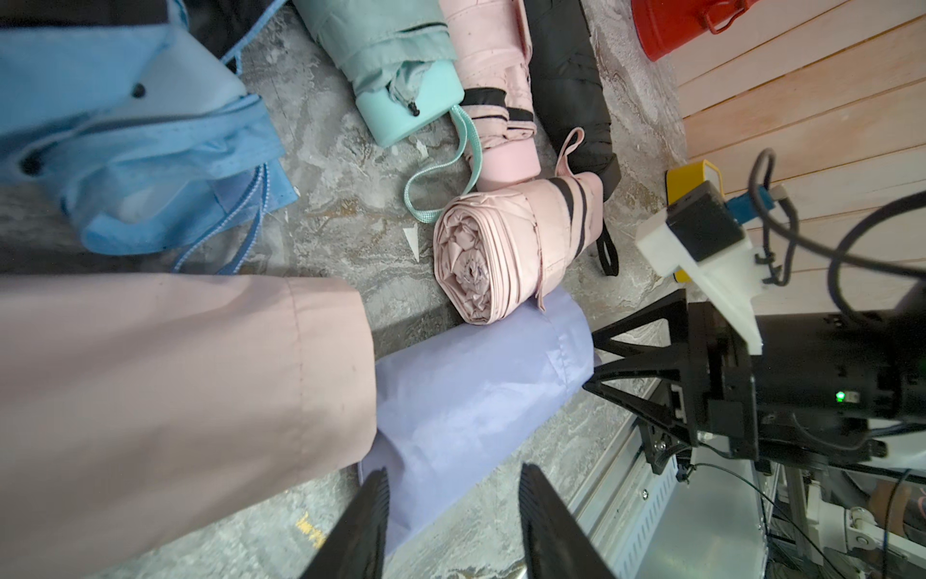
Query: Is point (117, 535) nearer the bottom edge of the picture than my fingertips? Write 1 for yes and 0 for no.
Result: 1
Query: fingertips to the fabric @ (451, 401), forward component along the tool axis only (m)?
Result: About 0.05 meters
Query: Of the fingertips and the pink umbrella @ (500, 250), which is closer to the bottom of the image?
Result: The fingertips
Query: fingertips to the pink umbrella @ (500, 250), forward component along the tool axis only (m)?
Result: About 0.09 meters
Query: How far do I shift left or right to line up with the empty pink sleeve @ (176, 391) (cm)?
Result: Left: 8 centimeters
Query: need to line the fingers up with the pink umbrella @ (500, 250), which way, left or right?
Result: Right
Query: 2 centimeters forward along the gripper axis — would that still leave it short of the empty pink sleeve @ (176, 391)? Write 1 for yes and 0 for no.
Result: 0
